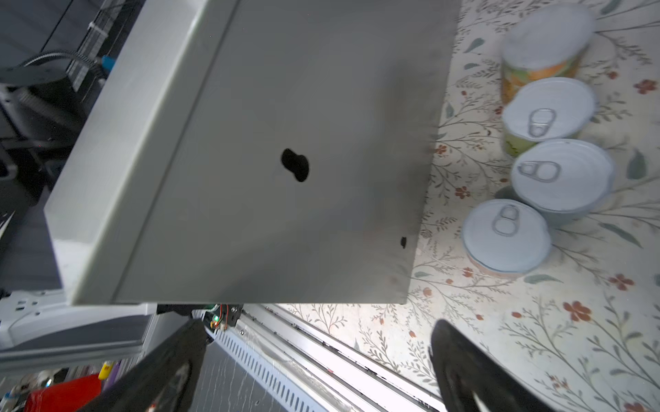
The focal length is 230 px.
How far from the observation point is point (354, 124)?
0.576 feet

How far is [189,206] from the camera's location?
9.1cm

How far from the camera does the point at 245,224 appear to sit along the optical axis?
11.1 cm

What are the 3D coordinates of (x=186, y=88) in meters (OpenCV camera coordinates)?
(-0.048, -0.039, 0.085)

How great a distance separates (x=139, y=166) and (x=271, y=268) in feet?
0.249

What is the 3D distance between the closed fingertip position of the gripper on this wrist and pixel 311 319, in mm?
350

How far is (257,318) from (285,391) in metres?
0.134

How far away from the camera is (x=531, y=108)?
265 mm

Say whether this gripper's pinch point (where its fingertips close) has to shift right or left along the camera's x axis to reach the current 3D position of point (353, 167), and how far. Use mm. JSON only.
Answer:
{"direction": "right", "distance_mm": 28}

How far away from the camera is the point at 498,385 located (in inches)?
2.44

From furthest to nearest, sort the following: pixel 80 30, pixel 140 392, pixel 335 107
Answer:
1. pixel 80 30
2. pixel 335 107
3. pixel 140 392

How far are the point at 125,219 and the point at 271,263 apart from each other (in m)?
0.068

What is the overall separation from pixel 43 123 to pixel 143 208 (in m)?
0.267

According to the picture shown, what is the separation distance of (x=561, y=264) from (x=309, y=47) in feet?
1.102

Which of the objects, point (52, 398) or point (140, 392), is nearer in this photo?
point (140, 392)

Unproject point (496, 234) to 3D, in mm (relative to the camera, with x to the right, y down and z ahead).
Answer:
(192, 34, 248)

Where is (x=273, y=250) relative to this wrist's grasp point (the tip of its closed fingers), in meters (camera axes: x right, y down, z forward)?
(-0.024, -0.025, 0.032)

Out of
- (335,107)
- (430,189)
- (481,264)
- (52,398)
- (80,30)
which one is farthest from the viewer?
(52,398)

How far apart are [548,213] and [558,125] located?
0.304 ft

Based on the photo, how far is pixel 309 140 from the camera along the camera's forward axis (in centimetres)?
13.9

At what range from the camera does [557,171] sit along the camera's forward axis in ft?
0.772

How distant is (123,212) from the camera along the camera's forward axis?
7.6cm

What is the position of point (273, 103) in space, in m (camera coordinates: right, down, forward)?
(-0.022, -0.045, 0.115)

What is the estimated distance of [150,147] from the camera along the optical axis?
0.260 ft

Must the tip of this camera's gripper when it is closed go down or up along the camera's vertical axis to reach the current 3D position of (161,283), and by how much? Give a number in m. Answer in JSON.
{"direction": "up", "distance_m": 0.021}

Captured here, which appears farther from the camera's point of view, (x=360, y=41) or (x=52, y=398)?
(x=52, y=398)

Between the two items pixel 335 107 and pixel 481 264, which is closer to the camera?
pixel 335 107
